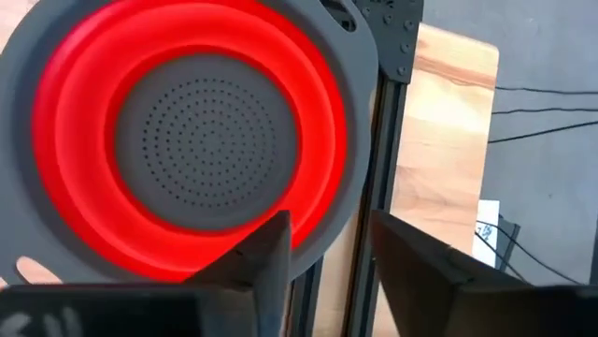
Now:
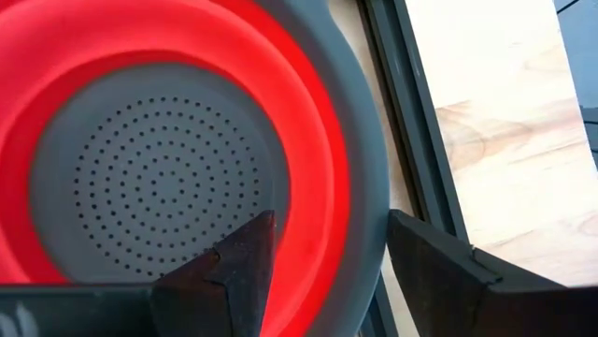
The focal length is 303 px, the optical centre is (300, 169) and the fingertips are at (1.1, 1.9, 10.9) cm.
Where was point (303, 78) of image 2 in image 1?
[333, 108]
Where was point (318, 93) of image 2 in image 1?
[338, 126]
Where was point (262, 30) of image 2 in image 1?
[314, 64]
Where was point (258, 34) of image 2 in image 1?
[311, 65]
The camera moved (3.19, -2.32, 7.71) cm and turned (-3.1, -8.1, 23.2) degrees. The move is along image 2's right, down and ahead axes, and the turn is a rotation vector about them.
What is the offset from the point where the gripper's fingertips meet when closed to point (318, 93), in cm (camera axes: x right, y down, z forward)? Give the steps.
In image 1: (338, 126)
Lens distortion: small
Without the rotation = (338, 126) rotated by (3.1, 8.1, -23.2) degrees = (358, 88)
Parallax in x = 358 - 318 = 40 px
Pixels from centre = 358 - 300 = 58 px
Depth = (focal length · move right - pixels from centre · move ahead) / parallax = (303 · 3.19 - 58 · 7.71) / 40 = (966.57 - 447.18) / 40 = 519.39 / 40 = 13.0 cm
Right of the camera = (x - centre x) · depth / focal length = (318 - 300) · 13.0 / 303 = 0.8 cm
Down from the camera = (y - centre y) · depth / focal length = (93 - 169) · 13.0 / 303 = -3.3 cm
From the fingertips = (right, down, depth) - fingertips = (0.8, -3.3, 13.0) - (1.1, 1.9, 10.9) = (-0.3, -5.2, 2.1) cm
Between the fingers? no
